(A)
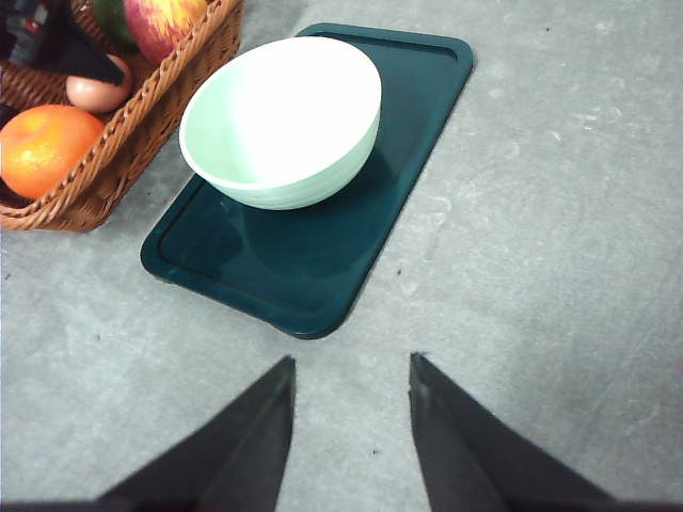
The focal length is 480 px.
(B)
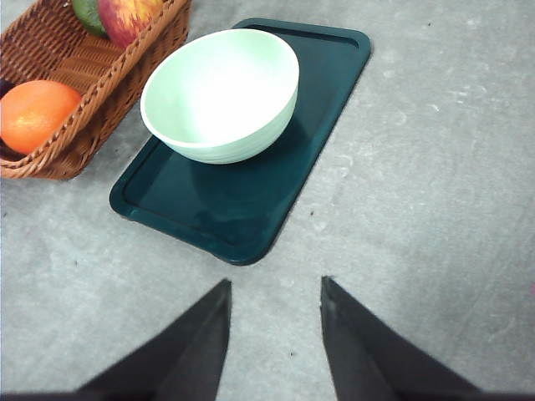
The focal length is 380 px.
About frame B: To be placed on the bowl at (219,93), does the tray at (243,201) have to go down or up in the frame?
up
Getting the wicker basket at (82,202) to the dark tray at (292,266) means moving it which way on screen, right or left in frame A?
right
